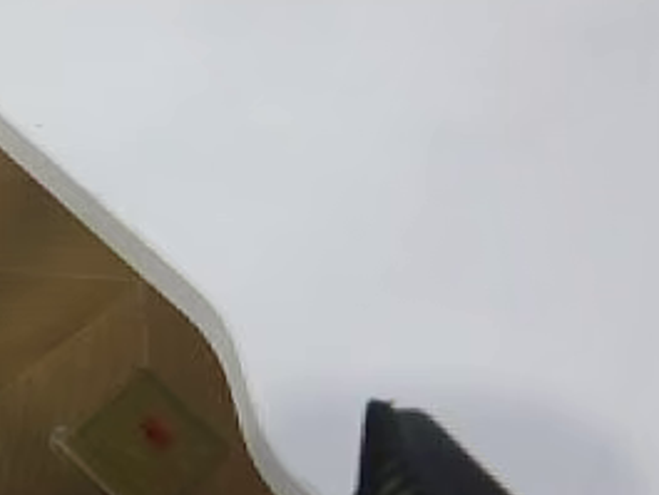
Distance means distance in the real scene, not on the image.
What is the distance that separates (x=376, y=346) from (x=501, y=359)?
3.8cm

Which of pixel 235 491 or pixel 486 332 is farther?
pixel 235 491

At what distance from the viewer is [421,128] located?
0.43m

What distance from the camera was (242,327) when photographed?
0.37 meters

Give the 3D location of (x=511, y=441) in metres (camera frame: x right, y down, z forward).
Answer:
(0.052, 0.056, 0.367)

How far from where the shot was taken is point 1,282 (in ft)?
4.03

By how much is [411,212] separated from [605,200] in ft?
0.23

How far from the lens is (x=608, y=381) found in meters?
0.39

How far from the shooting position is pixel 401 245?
15.73 inches

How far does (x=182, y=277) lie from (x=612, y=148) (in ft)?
0.54

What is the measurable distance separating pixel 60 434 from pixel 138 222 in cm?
81.3

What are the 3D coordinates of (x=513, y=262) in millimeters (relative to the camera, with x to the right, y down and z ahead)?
(58, 5, 406)

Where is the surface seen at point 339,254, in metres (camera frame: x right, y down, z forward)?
(0.003, 0.002, 0.392)

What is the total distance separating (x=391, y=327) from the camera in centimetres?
38.0

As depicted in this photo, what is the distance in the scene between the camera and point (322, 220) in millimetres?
398

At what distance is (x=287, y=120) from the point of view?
0.42 m

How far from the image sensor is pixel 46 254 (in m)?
1.26

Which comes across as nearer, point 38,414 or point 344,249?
point 344,249

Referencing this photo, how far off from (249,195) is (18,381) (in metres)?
0.83

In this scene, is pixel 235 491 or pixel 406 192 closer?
pixel 406 192

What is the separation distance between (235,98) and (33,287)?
2.824 feet
